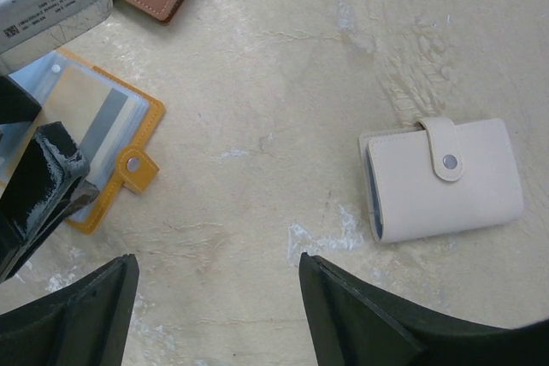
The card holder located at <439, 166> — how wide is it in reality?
10.4 cm
